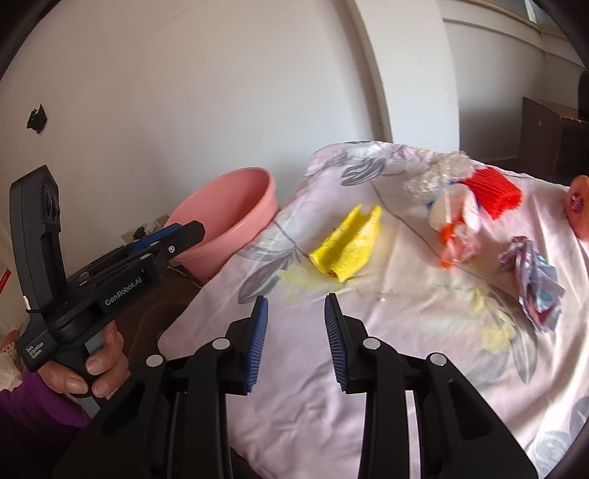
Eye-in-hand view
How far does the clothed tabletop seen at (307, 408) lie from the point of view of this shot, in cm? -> About 14.1 cm.
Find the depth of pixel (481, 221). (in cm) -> About 19.6 cm.
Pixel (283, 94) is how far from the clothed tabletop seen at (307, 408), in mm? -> About 786 mm.
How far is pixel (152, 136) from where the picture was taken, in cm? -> About 69.1 cm.
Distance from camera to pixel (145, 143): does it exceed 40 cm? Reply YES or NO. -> YES.
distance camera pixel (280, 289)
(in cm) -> About 23.5 cm.
